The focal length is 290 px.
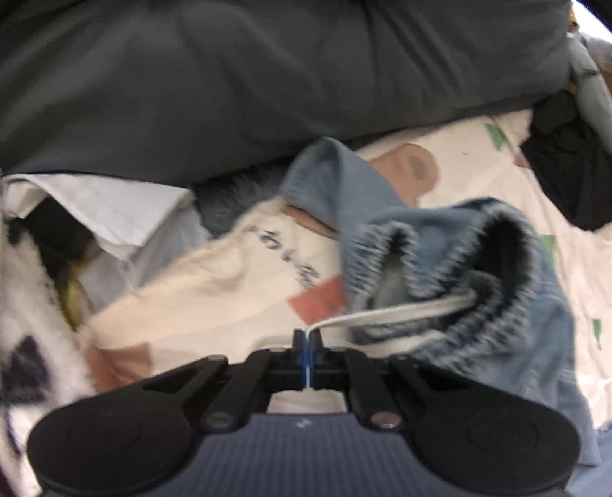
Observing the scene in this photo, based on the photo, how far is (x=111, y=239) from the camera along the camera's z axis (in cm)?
17.5

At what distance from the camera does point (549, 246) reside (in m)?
0.287

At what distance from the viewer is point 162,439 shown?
0.047m

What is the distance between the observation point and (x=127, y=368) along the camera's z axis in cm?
20.3

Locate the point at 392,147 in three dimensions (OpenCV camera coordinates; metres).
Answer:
(0.109, -0.152, 0.324)

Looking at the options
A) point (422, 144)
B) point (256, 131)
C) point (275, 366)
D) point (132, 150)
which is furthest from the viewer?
point (422, 144)

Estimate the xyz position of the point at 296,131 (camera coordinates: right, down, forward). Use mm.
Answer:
(-10, -130, 249)

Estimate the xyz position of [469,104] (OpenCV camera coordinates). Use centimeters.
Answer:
(22.4, -22.4, 29.4)

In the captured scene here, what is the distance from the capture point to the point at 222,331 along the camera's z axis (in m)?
0.230

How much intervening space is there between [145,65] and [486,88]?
405mm

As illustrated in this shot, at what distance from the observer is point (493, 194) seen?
12.25 inches

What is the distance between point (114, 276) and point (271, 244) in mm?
151

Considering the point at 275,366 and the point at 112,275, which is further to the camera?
the point at 112,275

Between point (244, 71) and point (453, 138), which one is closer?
point (244, 71)

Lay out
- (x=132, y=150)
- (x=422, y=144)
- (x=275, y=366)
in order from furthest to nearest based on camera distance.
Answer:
1. (x=422, y=144)
2. (x=132, y=150)
3. (x=275, y=366)

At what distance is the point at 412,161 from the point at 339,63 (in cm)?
15.7

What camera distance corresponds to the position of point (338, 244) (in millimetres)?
271

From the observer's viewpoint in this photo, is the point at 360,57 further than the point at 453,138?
No

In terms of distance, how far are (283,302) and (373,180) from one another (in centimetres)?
14.3

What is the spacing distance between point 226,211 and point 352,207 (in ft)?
0.446

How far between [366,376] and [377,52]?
0.283 m

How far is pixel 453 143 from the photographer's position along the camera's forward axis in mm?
333

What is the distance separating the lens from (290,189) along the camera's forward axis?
0.270 metres
